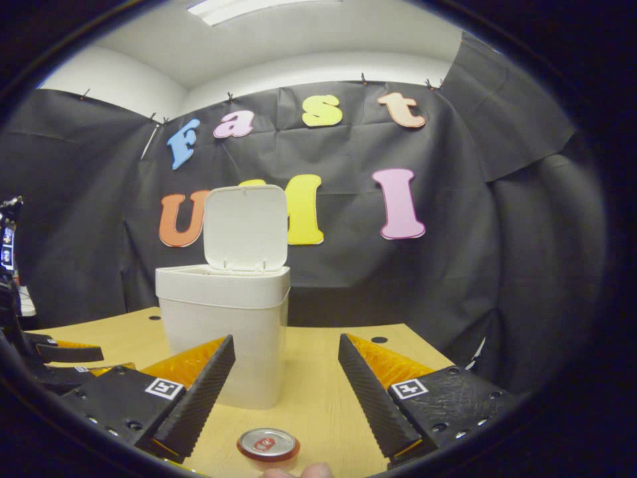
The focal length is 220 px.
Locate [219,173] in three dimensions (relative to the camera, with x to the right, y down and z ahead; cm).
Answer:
(-45.2, -35.7, 87.5)

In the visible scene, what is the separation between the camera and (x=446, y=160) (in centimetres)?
70.4

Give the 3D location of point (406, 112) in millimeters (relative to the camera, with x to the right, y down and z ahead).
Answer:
(432, -659, 749)

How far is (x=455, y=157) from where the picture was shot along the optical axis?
69.0 centimetres

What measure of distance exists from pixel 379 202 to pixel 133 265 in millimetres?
1291

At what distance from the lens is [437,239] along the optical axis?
70.4 cm

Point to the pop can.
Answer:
[267, 445]

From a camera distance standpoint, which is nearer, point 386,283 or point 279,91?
point 386,283

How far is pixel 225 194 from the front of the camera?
0.438 meters

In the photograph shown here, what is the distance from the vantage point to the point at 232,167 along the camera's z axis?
0.871 m

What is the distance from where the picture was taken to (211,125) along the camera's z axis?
0.951m

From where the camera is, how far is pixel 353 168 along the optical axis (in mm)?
806

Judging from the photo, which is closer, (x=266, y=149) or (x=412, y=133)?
(x=412, y=133)

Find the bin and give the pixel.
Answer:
(233, 332)

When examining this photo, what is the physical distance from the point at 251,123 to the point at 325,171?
0.531 metres

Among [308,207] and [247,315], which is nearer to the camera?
[247,315]

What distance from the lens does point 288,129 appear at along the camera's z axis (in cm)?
87.2

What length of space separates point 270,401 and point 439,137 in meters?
1.131

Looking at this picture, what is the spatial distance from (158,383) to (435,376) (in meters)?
0.130
